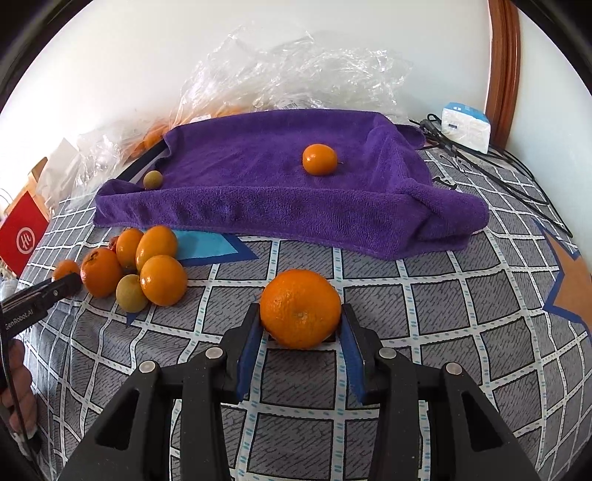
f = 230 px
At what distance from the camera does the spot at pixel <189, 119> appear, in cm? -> 34.5 cm
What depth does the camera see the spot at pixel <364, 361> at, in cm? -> 7.2 cm
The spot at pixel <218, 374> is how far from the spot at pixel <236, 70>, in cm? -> 46.4 cm
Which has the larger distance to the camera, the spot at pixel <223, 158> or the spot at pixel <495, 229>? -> the spot at pixel <223, 158>
